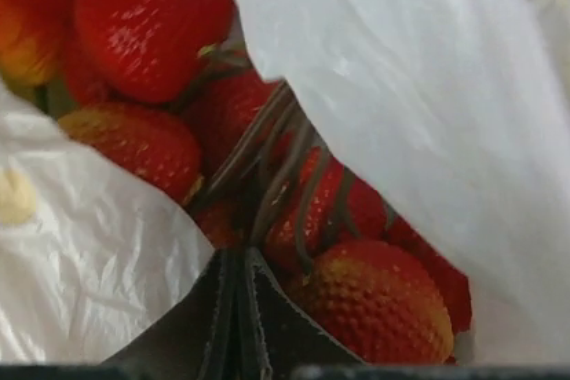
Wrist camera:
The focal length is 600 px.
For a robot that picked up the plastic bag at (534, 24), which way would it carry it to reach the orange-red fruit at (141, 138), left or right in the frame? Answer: Left.
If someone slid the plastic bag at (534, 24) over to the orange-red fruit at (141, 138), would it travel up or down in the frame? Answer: Down.
